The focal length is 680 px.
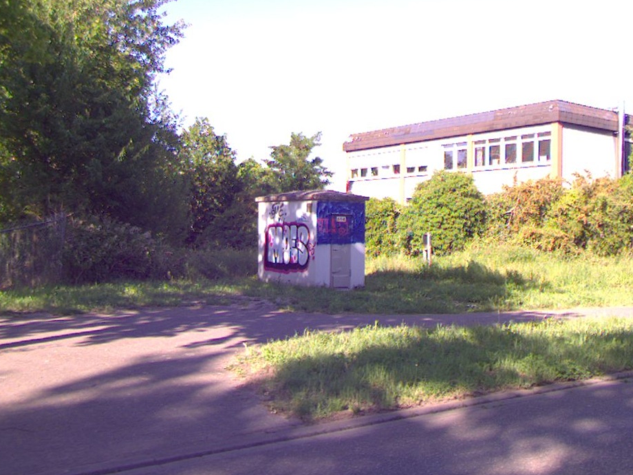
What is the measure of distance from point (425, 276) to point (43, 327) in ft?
41.0

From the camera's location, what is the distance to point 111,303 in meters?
12.0

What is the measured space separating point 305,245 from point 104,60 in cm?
1157

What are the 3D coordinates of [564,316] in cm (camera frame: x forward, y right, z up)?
(1055, 375, -114)

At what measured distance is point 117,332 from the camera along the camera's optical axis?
29.4 ft

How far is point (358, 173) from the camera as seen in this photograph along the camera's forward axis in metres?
51.7

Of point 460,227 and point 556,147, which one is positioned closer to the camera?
point 460,227

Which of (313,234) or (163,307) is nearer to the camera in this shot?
(163,307)

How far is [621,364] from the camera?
7.90 m

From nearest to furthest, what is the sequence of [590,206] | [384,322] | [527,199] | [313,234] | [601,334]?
[601,334], [384,322], [313,234], [590,206], [527,199]

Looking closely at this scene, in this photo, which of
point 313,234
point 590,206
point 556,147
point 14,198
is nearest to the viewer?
point 313,234

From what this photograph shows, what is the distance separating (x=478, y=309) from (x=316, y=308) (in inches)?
119

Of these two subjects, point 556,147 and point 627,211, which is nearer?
point 627,211

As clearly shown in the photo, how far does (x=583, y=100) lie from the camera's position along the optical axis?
1605 inches

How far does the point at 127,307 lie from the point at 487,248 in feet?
66.8

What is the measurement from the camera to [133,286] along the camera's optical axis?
1503 centimetres

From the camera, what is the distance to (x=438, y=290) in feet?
51.7

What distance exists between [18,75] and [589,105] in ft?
109

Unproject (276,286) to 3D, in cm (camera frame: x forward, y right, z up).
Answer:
(1563, -93, -109)

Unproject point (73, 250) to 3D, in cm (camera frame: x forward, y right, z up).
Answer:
(1736, -635, -32)

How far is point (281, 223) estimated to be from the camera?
18.6 meters

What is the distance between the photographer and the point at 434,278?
18.8 meters

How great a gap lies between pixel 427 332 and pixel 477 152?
36259 millimetres
